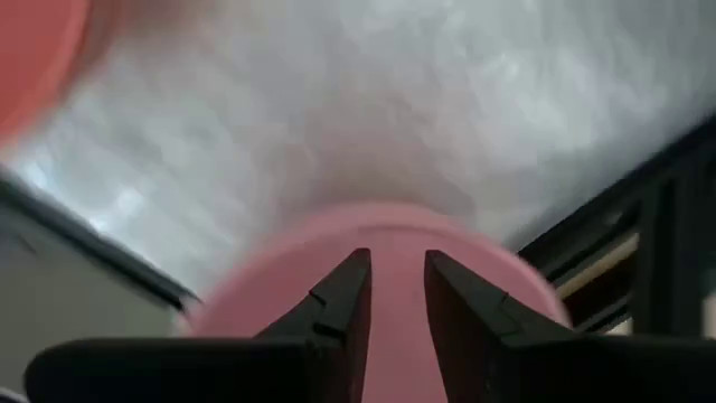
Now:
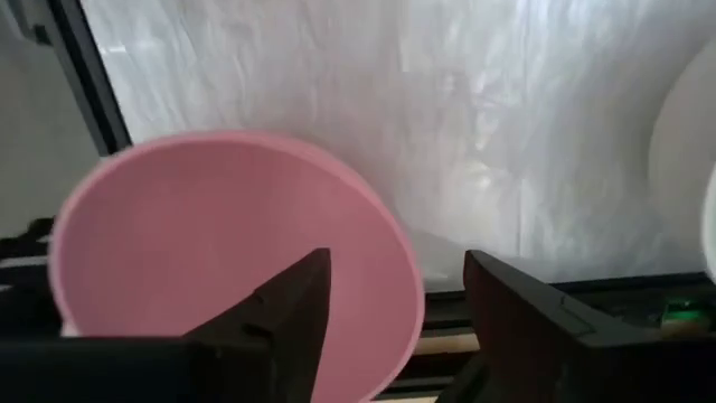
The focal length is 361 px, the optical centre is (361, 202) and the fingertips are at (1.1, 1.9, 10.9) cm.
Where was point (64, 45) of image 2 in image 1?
[67, 243]
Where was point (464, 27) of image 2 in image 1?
out of view
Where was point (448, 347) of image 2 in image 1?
[596, 273]
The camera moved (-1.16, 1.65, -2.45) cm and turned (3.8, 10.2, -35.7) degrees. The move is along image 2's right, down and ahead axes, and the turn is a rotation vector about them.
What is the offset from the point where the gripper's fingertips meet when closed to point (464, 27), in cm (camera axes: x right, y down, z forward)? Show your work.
In image 1: out of view, so can't triangulate
Depth ≈ 18.0 cm
Right of the camera = (x − centre x) × depth ÷ focal length = (464 − 361) × 18.0 ÷ 361 = 5.1 cm
Down from the camera = (y − centre y) × depth ÷ focal length = (27 − 202) × 18.0 ÷ 361 = -8.7 cm
From the fingertips = (right, down, depth) − fingertips = (5.1, -8.7, 18.0) − (1.1, 1.9, 10.9) = (4.0, -10.6, 7.1) cm
Between the fingers? no
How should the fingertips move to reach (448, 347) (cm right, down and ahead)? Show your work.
In image 1: (596, 273)
Lens distortion: small
Without the rotation = (596, 273) rotated by (-3.8, -10.2, 35.7) degrees = (436, 390)
Parallax in y = 390 − 347 = 43 px
Pixels from centre = 390 − 202 = 188 px
Depth = (focal length × move down − pixels from centre × move ahead) ÷ parallax = (361 × 1.65 − 188 × (-2.45)) ÷ 43 = (595.65 − (-460.6)) ÷ 43 = 1056.25 ÷ 43 = 24.6 cm
Right of the camera = (x − centre x) × depth ÷ focal length = (448 − 361) × 24.6 ÷ 361 = 5.9 cm
Down from the camera = (y − centre y) × depth ÷ focal length = (347 − 202) × 24.6 ÷ 361 = 9.9 cm
From the fingertips = (right, down, depth) − fingertips = (5.9, 9.9, 24.6) − (1.1, 1.9, 10.9) = (4.8, 8.0, 13.7) cm
Between the fingers? no
